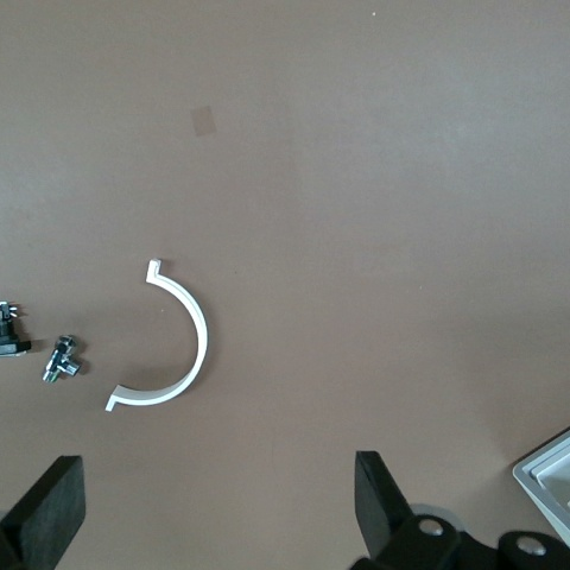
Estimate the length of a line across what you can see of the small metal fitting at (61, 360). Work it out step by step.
True span ~ 4.7 cm
Edges: (61, 336), (61, 374)
Span in pixels = 374 - 336 = 38 px
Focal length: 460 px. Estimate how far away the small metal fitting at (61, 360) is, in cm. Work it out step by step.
Distance = focal length * true span / span in pixels = 460 * 4.7 / 38 = 56.9 cm
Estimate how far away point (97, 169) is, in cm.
53.0
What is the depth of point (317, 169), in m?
0.52
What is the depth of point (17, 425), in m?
0.59
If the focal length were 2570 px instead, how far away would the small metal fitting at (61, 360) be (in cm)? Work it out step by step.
Distance = focal length * true span / span in pixels = 2570 * 4.7 / 38 = 317.9 cm
